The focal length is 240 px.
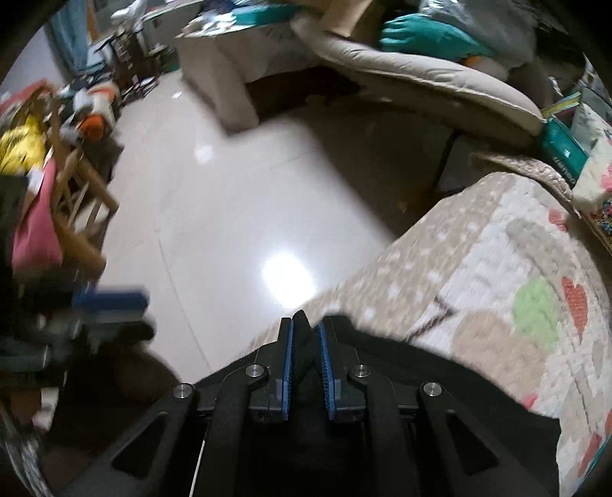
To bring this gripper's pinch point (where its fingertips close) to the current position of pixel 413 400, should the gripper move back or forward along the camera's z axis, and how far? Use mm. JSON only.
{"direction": "back", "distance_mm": 71}

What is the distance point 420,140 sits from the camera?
78.1 centimetres

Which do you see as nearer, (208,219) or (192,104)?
(208,219)

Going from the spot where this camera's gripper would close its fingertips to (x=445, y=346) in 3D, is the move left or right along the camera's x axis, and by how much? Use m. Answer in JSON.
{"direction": "right", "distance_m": 0.106}

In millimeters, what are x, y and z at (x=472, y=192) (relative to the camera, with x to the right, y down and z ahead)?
(227, -96, 244)

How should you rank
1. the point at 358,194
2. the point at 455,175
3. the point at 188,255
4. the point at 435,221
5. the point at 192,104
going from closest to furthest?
the point at 435,221 < the point at 455,175 < the point at 188,255 < the point at 358,194 < the point at 192,104

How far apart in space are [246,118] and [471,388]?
40.09 inches

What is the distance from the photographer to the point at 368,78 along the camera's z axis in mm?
364

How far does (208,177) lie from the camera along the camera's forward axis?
2.350ft

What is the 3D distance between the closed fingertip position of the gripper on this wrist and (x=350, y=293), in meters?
0.09

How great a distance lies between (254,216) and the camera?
0.64 meters

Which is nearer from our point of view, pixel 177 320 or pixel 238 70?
pixel 177 320

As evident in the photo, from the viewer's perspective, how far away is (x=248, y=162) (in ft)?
2.42

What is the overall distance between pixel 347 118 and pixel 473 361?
3.253 feet

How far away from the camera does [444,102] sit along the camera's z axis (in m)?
0.27

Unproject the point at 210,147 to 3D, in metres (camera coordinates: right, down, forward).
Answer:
(-0.359, -0.454, 0.792)

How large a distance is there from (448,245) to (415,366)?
0.430 feet

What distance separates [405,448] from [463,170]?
58.7 cm

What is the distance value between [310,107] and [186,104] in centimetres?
76.2

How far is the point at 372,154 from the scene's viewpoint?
2.417 feet

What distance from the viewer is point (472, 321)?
0.15m

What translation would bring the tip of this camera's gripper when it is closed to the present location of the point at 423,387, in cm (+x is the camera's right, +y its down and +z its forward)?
(3.7, 0.2, -7.0)

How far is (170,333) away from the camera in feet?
1.63

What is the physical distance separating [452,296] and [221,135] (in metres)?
0.97

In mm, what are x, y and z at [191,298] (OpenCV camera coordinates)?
(-277, 87, 537)

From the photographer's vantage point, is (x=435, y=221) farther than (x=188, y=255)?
No

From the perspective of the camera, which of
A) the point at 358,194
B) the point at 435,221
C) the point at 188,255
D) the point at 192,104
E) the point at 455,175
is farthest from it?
the point at 192,104
